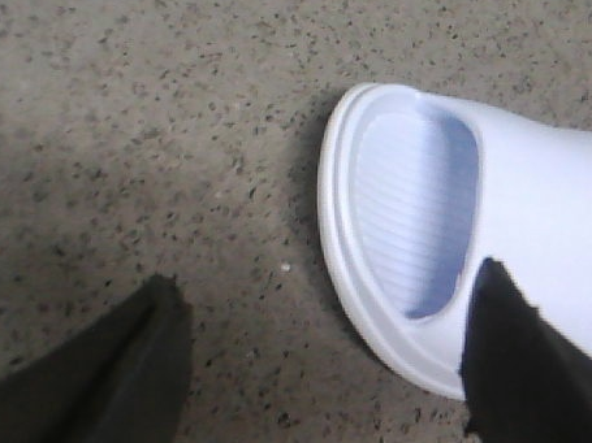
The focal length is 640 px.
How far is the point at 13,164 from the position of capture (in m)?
0.187

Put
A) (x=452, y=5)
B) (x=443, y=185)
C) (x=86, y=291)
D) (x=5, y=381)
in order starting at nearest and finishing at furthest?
(x=5, y=381)
(x=86, y=291)
(x=443, y=185)
(x=452, y=5)

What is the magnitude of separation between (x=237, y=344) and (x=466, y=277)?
74 mm

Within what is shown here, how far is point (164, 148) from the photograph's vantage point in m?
0.205

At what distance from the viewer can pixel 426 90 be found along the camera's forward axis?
0.252 meters

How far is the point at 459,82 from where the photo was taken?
0.850 ft

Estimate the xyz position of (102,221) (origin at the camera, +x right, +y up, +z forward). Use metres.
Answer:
(-0.057, 0.000, 0.193)

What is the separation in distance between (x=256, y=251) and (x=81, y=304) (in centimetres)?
5.5

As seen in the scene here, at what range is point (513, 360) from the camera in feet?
0.318

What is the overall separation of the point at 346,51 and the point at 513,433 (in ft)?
0.575

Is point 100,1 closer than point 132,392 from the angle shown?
No

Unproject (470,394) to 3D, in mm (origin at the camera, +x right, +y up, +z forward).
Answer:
(31, -30, 113)

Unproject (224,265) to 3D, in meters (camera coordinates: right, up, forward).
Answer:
(-0.022, -0.014, 0.205)

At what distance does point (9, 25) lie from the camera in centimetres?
19.4

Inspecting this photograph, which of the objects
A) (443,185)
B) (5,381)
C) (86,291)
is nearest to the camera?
(5,381)

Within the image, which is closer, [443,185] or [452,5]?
[443,185]

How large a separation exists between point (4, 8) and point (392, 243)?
13.8 cm

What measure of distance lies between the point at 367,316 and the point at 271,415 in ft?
0.138

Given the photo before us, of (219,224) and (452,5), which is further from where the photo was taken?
(452,5)

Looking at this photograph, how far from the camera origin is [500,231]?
7.80 inches

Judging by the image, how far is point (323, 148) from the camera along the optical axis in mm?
201

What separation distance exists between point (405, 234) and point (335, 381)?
53 millimetres

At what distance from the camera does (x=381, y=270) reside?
0.670ft
